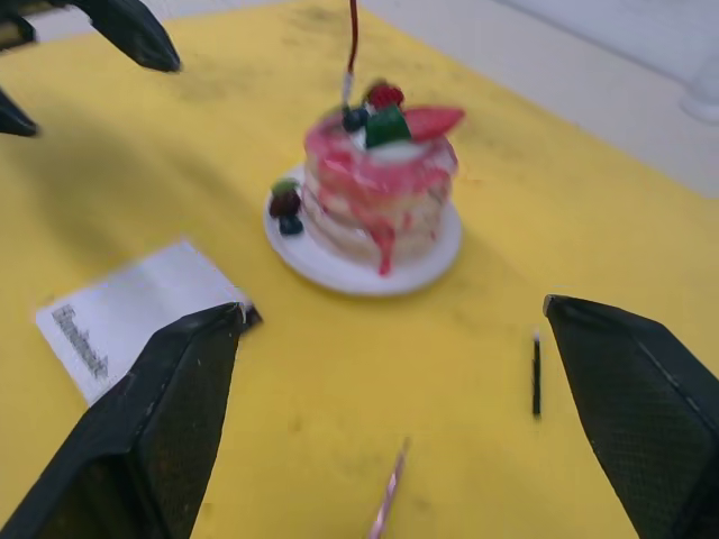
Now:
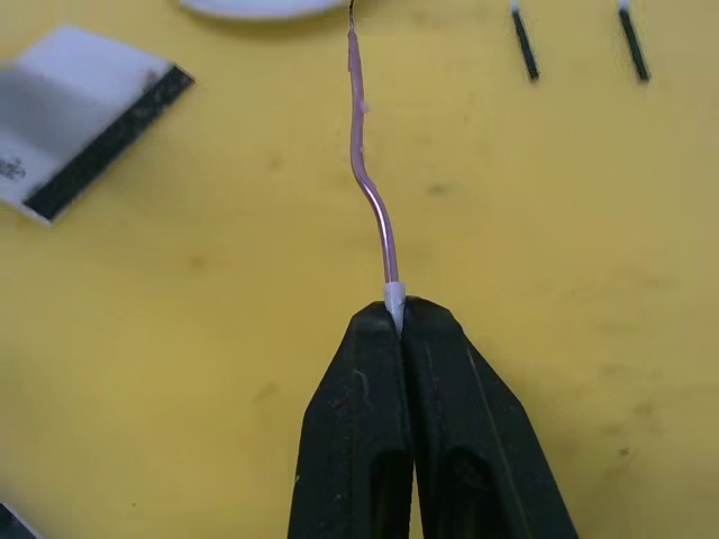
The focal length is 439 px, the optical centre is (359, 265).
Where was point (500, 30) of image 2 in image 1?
[519, 349]
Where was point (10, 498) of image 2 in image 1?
out of view
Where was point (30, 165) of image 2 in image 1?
[113, 363]
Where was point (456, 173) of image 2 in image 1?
[442, 489]
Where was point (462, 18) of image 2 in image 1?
[491, 326]
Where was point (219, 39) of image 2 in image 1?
[293, 283]
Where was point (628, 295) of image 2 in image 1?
out of view
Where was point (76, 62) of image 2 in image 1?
[180, 272]
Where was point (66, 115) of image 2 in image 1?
[155, 322]
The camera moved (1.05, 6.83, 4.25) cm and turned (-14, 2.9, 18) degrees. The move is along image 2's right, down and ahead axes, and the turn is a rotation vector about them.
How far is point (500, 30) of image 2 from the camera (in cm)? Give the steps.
In image 1: (519, 349)
Lens distortion: small
With the camera's turn undone = (519, 349) rotated by (14, -2.9, -18) degrees = (495, 193)
Disparity in y = 193 - 30 = 163 px
Pixels from centre = 193 - 265 = -72 px
Depth = (focal length * move down - pixels from centre * move ahead) / disparity = (439 * 6.83 - (-72) * 4.25) / 163 = (2998.37 - (-306)) / 163 = 3304.37 / 163 = 20.3 cm
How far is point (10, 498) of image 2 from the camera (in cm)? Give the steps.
In image 1: out of view, so can't triangulate
Depth: about 11.6 cm
